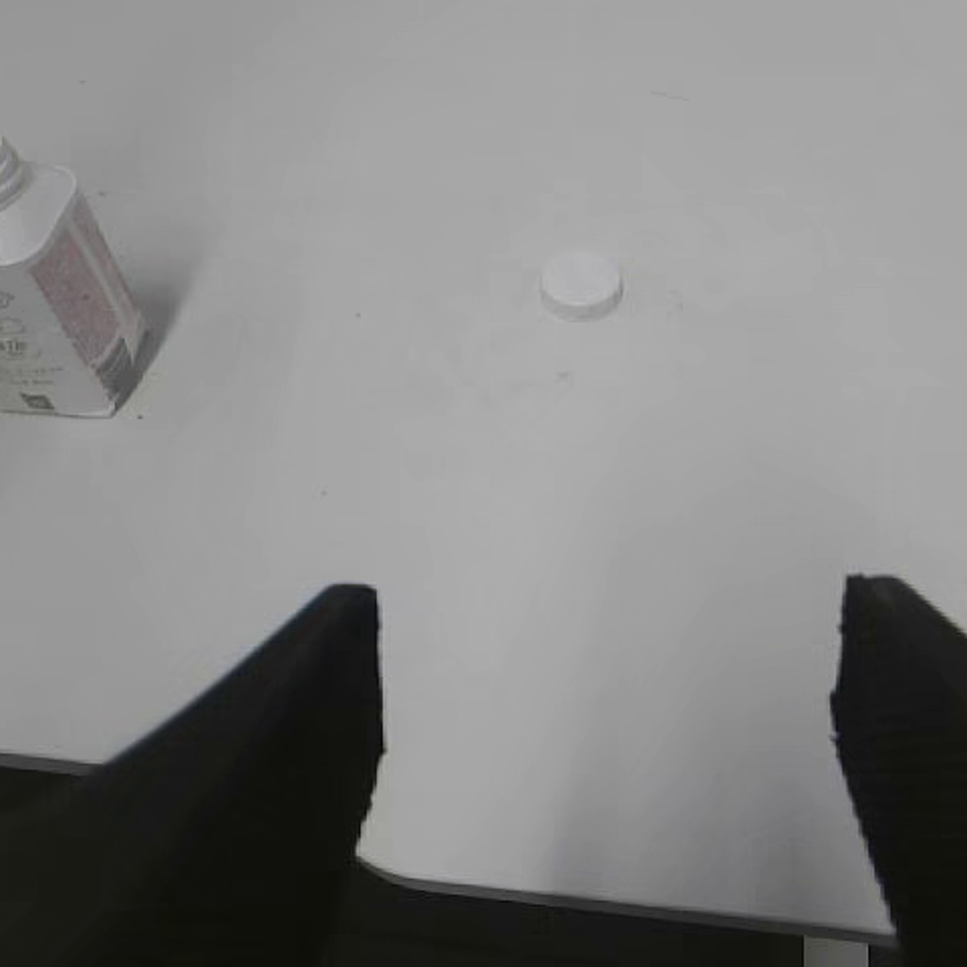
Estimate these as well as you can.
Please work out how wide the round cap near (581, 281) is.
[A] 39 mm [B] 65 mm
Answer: A
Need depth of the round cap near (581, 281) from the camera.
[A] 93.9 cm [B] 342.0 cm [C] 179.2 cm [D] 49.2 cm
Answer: D
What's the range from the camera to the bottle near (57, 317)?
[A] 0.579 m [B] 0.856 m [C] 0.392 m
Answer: C
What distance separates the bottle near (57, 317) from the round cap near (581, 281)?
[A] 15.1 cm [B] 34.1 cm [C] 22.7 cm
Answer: C
